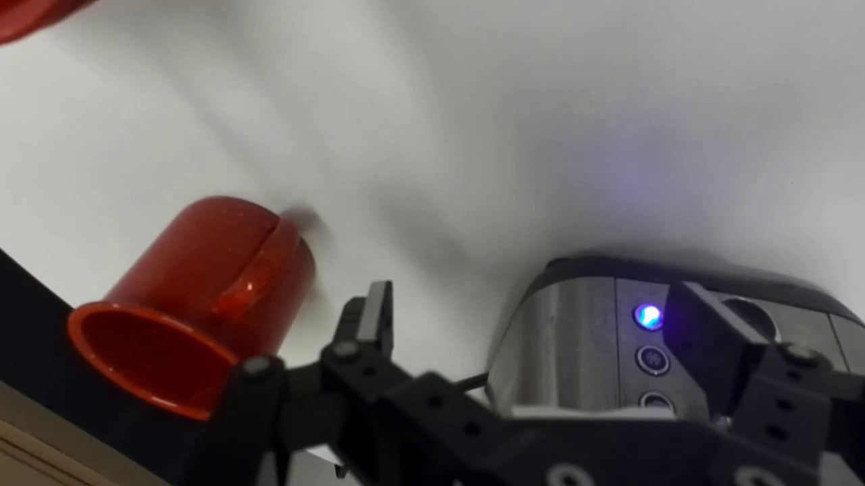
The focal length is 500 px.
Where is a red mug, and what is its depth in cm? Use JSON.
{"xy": [196, 312], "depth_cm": 20.1}
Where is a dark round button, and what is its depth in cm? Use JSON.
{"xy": [653, 362], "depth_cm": 16.4}
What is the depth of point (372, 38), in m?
0.179
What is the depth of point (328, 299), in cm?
29.5
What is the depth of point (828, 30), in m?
0.146
